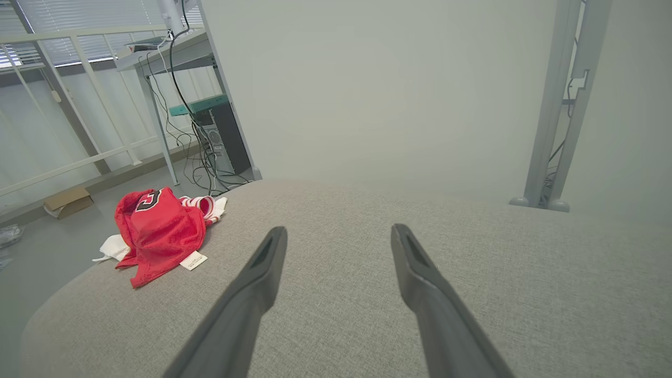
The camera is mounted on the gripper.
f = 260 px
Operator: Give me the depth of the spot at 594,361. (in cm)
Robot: About 16.1 centimetres
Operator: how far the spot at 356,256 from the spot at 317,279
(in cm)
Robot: About 5.2 centimetres
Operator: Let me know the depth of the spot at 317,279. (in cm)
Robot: About 27.0 centimetres
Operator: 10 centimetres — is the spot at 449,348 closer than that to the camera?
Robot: Yes
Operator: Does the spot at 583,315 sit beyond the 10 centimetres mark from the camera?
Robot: Yes
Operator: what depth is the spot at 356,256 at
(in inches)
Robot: About 11.5 inches
